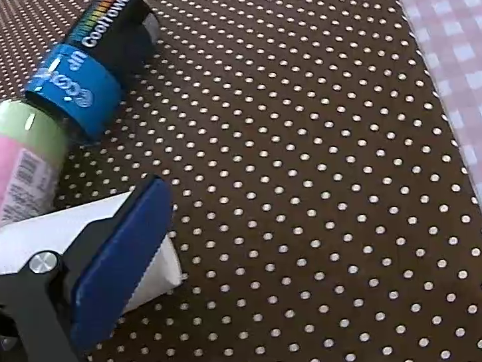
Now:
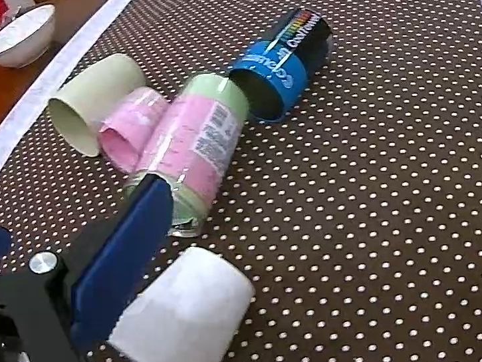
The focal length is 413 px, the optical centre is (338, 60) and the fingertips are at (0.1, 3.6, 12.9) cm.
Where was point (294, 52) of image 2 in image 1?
[91, 53]
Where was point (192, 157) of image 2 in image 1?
out of view
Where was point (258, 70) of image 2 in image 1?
[45, 91]
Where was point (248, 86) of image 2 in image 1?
[48, 110]
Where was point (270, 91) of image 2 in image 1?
[65, 116]
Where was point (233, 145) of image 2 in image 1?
[51, 191]
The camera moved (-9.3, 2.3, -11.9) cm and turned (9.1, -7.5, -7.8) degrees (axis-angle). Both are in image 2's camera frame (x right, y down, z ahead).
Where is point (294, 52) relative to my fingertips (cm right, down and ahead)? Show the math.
Same point in image 1: (91, 53)
Lens distortion: too large to triangulate
Estimated depth ≈ 37.9 cm
Right of the camera = (x − centre x) × depth / focal length = (294 − 338) × 37.9 / 413 = -4.0 cm
Down from the camera = (y − centre y) × depth / focal length = (52 − 60) × 37.9 / 413 = -0.7 cm
Offset = (right, down, depth) − fingertips = (-4.0, -0.7, 37.9) − (0.1, 3.6, 12.9) = (-4.1, -4.3, 25.0) cm
Between the fingers? no
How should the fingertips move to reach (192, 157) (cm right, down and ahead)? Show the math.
Same point in image 1: out of view, so can't triangulate
Estimated depth ≈ 28.4 cm
Right of the camera ≈ -10.7 cm
Down from the camera ≈ 7.1 cm
Offset = (right, down, depth) − fingertips = (-10.7, 7.1, 28.4) − (0.1, 3.6, 12.9) = (-10.8, 3.5, 15.5) cm
Between the fingers? no
